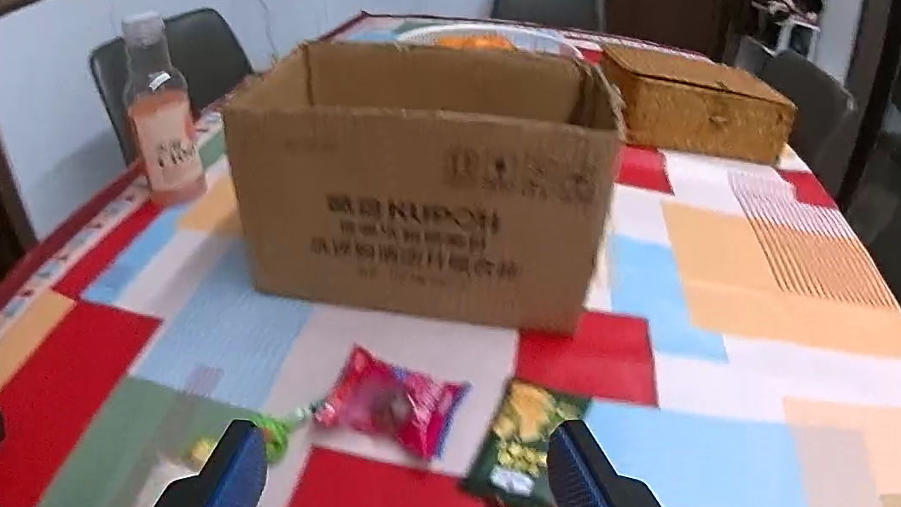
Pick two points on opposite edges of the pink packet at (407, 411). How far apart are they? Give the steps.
True span: about 6.7 cm
Edges: (334, 385), (449, 426)
Span in the image = sqrt((449 - 334)^2 + (426 - 385)^2) = 122 px
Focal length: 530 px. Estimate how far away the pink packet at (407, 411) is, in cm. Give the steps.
Depth = focal length * true span / span in the image = 530 * 6.7 / 122 = 29.1 cm
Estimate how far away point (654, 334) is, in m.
0.34
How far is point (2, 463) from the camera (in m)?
0.26
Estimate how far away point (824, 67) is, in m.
1.46
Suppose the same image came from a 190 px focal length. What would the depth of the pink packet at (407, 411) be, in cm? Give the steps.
Depth = focal length * true span / span in the image = 190 * 6.7 / 122 = 10.4 cm
